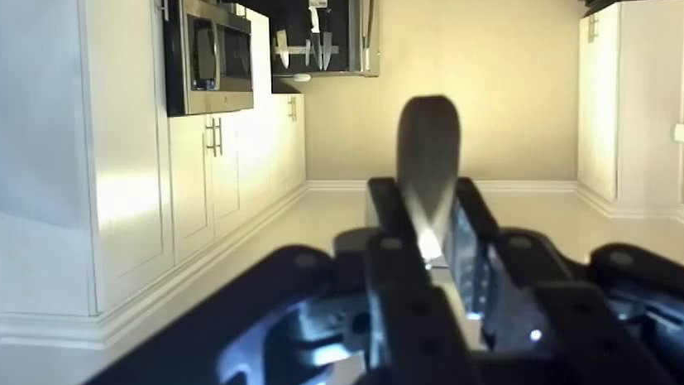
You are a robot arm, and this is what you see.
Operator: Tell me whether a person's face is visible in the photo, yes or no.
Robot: no
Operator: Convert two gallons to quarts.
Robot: 8 quarts
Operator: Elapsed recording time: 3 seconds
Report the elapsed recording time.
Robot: The elapsed recording time is 3 seconds.
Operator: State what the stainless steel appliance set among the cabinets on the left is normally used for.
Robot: heating food
Operator: How distant is the spot at (520, 127) from the point seen at (428, 152) in cm? Leave out the unit.
Robot: 406.7
Operator: From the camera's point of view, which is nearer: the spot at (299, 359) or the point seen at (428, 152)?
Robot: spot at (299, 359)
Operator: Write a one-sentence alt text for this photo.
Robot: A black robotic gripper holds a dark, rounded object in front of a kitchen with white cabinets and a beige wall.
Operator: Which one is closer to the lens, the spot at (409, 36) or the spot at (10, 75), in this image?
Robot: spot at (10, 75)
